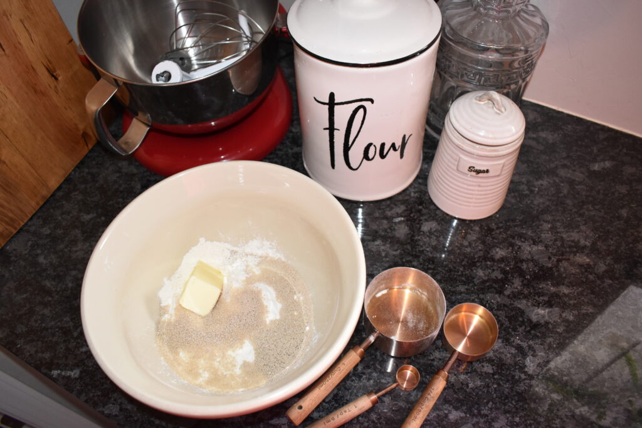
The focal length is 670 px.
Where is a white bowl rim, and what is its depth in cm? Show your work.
Pixel: (274, 393)
Opposite edges: (123, 390), (355, 230)
Span in the image = √((355 − 123)² + (390 − 230)²) = 282 px
Real span ≈ 26.8 cm
Depth = focal length × real span / span in the image = 670 × 26.8 / 282 = 63.7 cm
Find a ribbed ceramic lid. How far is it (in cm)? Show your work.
Pixel: (487, 118)
Opposite edges: (450, 109), (525, 127)
Span in the image = √((525 − 450)² + (127 − 109)²) = 77 px
Real span ≈ 8.7 cm
Depth = focal length × real span / span in the image = 670 × 8.7 / 77 = 75.7 cm
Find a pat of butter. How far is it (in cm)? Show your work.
Pixel: (202, 289)
Opposite edges: (193, 312), (210, 266)
Span in the image = √((210 − 193)² + (312 − 266)²) = 49 px
Real span ≈ 5.6 cm
Depth = focal length × real span / span in the image = 670 × 5.6 / 49 = 76.6 cm
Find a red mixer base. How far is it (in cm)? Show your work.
Pixel: (221, 141)
Opposite edges: (139, 163), (291, 114)
Span in the image = √((291 − 139)² + (163 − 114)²) = 160 px
Real span ≈ 21.8 cm
Depth = focal length × real span / span in the image = 670 × 21.8 / 160 = 91.3 cm
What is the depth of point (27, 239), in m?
0.896
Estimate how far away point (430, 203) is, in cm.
89.4
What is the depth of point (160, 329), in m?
0.759
